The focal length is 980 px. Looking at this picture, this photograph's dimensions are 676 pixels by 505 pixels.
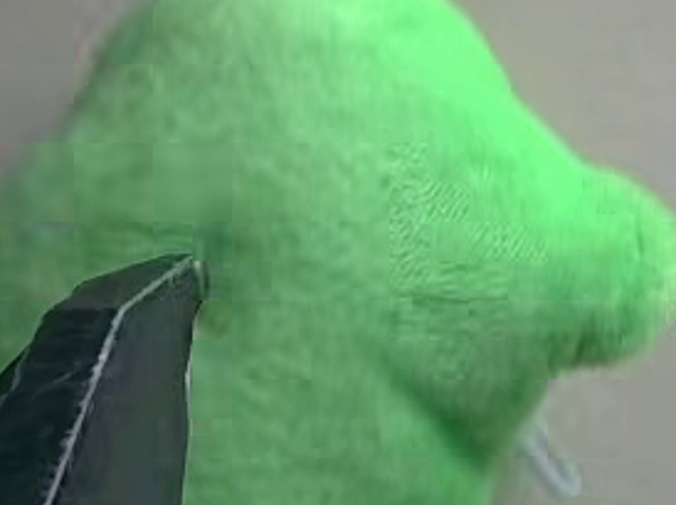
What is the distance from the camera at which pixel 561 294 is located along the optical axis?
117 millimetres

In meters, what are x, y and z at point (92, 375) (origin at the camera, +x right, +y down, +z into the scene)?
(-0.018, 0.009, 0.074)

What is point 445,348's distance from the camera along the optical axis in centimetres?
11.4

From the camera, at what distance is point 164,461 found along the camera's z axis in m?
0.097

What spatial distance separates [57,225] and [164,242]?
0.015 metres

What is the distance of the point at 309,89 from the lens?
0.386 ft

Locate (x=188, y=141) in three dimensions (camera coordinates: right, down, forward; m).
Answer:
(-0.018, -0.014, 0.119)

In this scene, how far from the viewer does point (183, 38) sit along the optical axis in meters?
0.124

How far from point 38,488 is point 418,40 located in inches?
3.13

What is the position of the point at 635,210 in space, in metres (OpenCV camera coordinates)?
(0.038, -0.005, 0.123)

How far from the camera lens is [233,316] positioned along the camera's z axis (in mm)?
116

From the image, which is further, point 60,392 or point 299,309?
point 299,309

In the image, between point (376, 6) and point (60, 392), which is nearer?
point (60, 392)

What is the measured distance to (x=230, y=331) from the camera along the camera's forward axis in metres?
0.116

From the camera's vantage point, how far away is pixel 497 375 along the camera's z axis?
0.116 meters

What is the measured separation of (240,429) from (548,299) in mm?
39

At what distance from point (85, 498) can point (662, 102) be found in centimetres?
11.7

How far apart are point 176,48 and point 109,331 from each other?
0.056m

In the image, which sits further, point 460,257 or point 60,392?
point 460,257

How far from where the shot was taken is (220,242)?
0.382 ft
